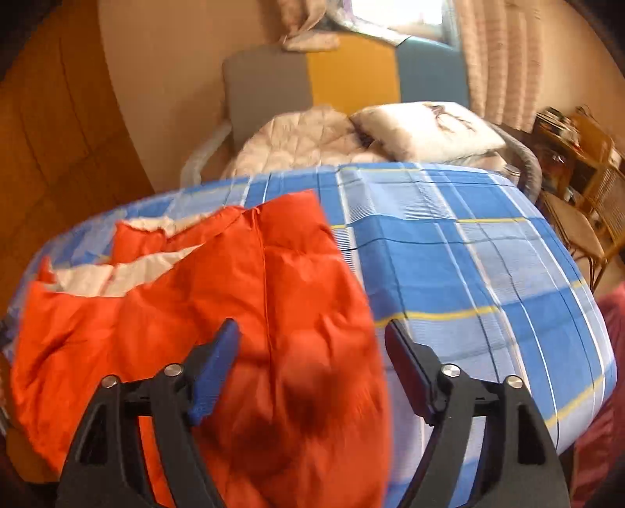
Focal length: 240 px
the spot at (431, 377) depth estimate: 0.070 m
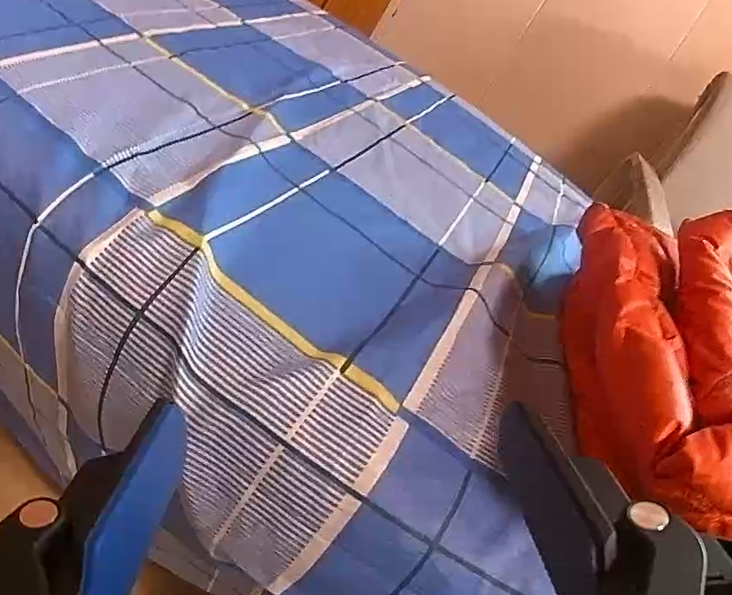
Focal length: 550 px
the spot at (527, 131) depth estimate: 1.653 m
